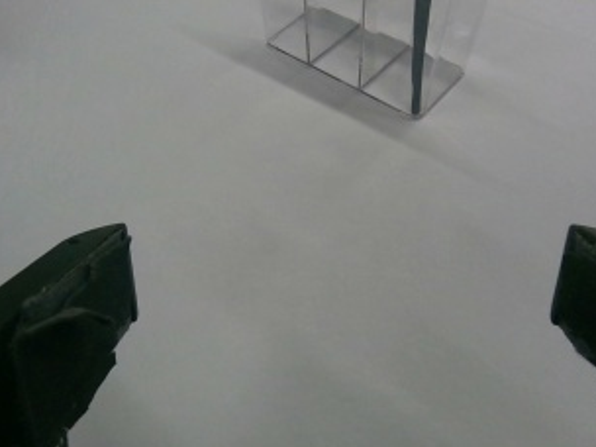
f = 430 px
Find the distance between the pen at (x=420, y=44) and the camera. 8.2 in
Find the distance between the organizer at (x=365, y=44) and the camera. 9.2 in
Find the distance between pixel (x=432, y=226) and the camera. 8.3 in
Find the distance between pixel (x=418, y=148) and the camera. 9.4 in
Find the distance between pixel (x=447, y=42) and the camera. 8.5 in
